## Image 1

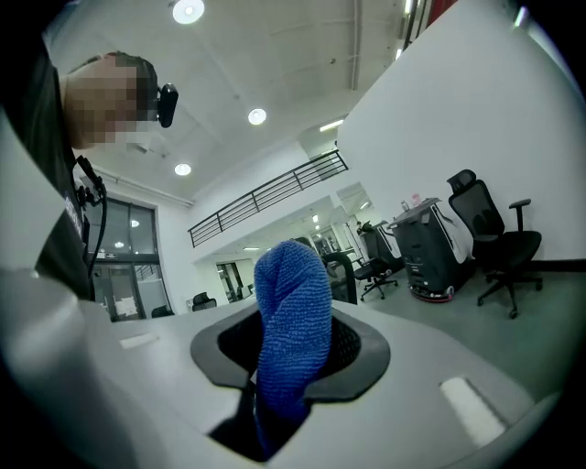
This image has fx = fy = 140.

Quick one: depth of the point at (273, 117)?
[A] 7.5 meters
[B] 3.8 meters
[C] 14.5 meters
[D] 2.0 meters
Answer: B
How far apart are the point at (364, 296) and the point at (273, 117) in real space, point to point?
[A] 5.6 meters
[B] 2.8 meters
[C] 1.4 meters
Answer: A
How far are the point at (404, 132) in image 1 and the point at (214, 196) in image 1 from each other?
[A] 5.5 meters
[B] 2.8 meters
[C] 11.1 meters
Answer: A
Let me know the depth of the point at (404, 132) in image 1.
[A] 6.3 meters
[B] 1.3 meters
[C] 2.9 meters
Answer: B
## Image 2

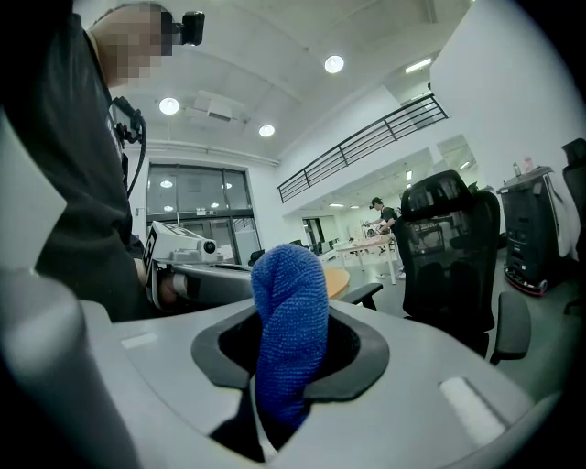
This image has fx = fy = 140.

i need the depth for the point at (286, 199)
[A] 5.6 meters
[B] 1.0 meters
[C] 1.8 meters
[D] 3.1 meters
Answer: A
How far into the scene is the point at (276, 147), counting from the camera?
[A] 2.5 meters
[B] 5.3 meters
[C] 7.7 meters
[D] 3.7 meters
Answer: B
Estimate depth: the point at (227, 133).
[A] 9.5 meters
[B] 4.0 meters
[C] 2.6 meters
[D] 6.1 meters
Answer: B
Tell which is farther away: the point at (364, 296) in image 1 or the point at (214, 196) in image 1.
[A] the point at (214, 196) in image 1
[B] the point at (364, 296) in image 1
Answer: A
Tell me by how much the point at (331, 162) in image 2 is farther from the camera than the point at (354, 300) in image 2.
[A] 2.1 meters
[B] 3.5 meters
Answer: B
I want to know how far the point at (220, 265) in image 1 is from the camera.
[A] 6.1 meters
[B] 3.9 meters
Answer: A
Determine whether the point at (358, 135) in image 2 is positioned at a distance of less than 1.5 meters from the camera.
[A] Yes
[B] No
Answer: B
